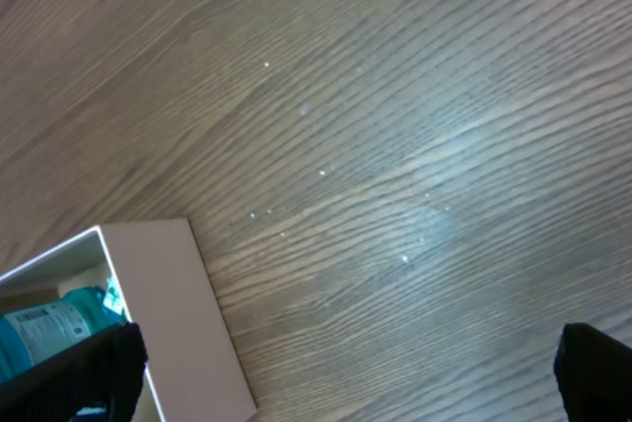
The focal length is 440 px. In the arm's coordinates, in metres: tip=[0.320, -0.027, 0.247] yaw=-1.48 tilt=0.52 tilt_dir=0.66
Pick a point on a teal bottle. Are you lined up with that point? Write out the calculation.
Teal bottle: at (23, 332)
Going straight down, the gripper lands at: (443, 236)
Offset right in the picture ≈ -0.327 m
Offset up in the picture ≈ -0.084 m
Picture right, in the arm's axes = (cos(yaw), sin(yaw)) = (cos(-1.48), sin(-1.48)) = (0.091, -0.996)
Picture up, in the arm's axes = (-sin(yaw), cos(yaw)) = (0.996, 0.091)
Move = offset right * picture right + offset up * picture up = -0.327 * (0.091, -0.996) + (-0.084) * (0.996, 0.091) = (-0.113, 0.318) m
New position = tip + move = (0.320, -0.027) + (-0.113, 0.318) = (0.207, 0.291) m
Length of the move = sqrt((-0.113)^2 + 0.318^2) = 0.337 m
Lined up (within 0.02 m)? 0.337 >= 0.02, so no
